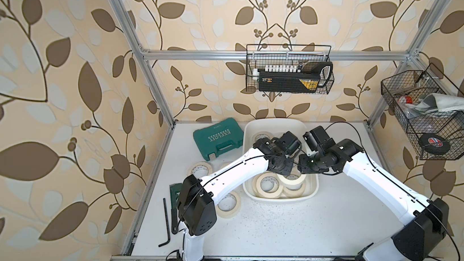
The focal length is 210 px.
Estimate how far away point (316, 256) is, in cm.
79.5
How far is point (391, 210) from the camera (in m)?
0.477
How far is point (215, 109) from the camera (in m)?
1.201
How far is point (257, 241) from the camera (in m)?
0.824
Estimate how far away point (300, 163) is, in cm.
71.6
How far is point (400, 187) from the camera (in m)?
0.465
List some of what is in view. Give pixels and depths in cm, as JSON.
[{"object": "green tool case", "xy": [213, 140], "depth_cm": 108.5}, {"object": "black hex key", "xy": [169, 237], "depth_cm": 82.2}]
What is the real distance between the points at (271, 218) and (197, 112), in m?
0.719
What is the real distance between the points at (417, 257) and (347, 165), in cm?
23.4
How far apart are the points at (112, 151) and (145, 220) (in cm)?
31.6
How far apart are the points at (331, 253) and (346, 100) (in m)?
0.769
